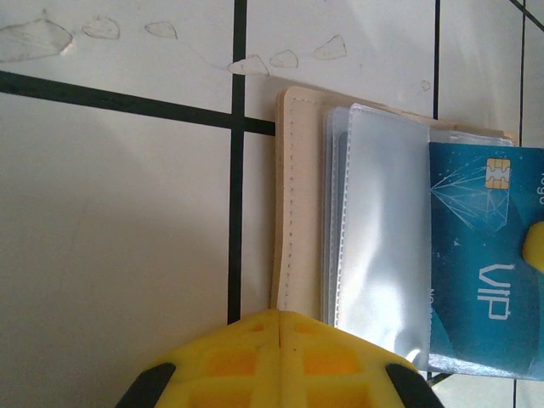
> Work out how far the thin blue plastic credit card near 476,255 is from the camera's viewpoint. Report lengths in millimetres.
About 122 mm.
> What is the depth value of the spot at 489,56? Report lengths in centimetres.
The spot at 489,56 sits about 17.7 cm away.
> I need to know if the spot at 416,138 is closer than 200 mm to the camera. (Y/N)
Y
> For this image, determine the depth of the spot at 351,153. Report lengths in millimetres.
About 101 mm.
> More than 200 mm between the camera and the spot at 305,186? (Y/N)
N
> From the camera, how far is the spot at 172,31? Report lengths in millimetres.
About 79 mm.
